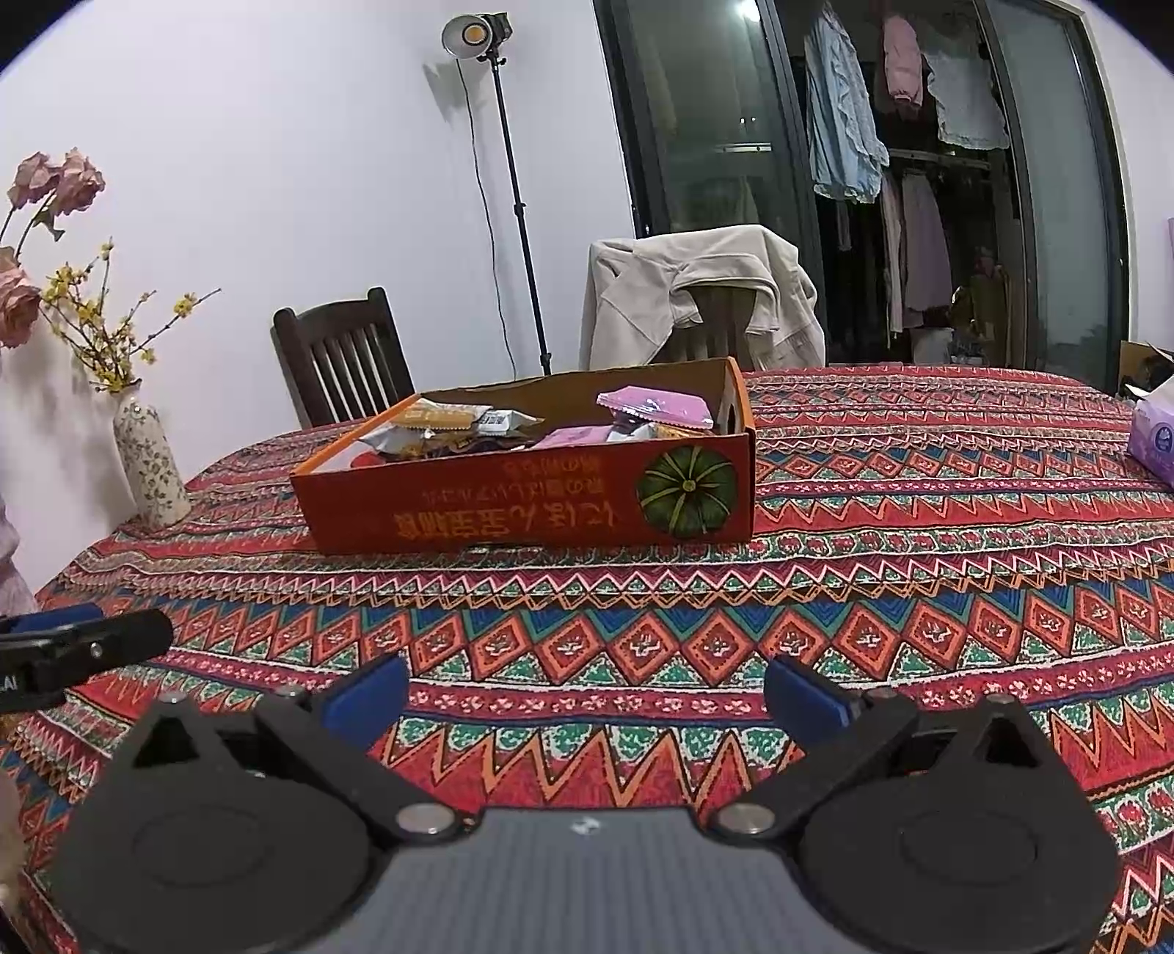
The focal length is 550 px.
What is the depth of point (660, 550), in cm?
33.0
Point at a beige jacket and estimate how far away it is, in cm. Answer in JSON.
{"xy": [637, 279], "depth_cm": 115.6}
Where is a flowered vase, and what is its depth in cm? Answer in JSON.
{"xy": [161, 498], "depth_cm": 53.2}
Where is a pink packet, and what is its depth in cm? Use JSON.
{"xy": [679, 409], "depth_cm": 35.5}
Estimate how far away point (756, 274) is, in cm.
107.3
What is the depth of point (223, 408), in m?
0.778
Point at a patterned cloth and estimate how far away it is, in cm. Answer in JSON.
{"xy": [960, 531], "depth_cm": 28.8}
